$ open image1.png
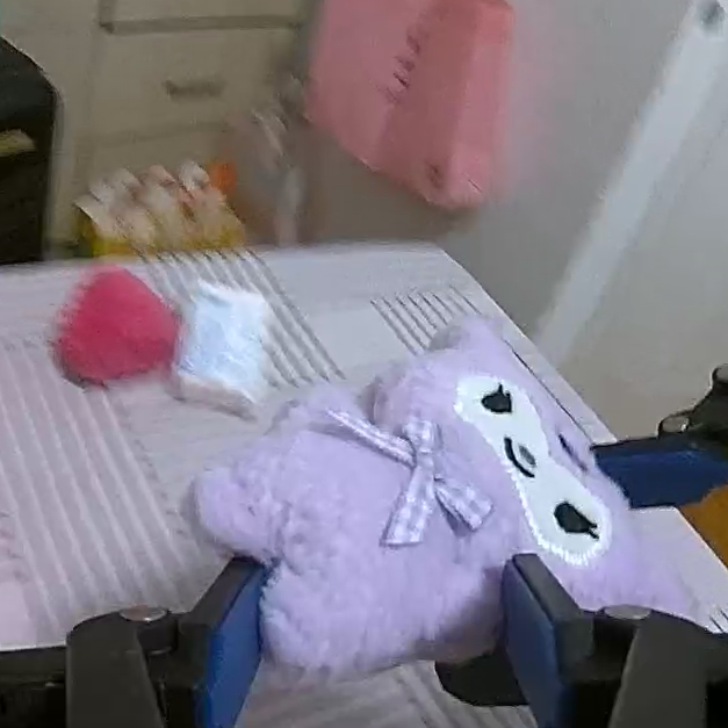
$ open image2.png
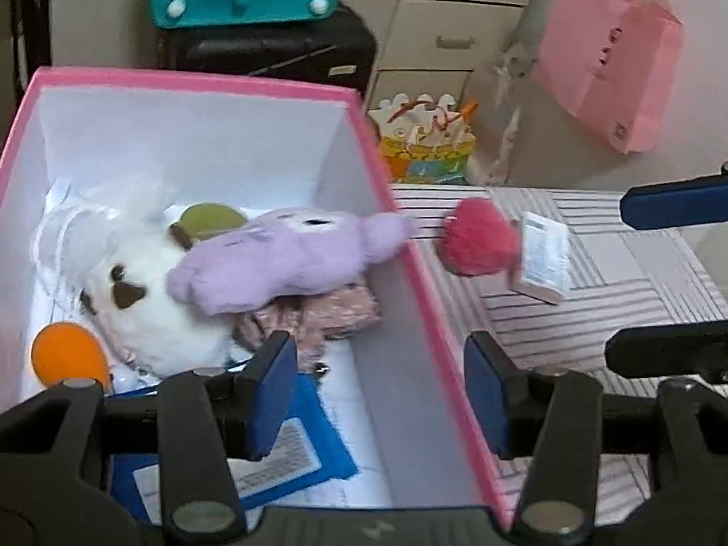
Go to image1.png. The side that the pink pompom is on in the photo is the left.
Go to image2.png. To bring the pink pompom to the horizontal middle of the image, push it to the left.
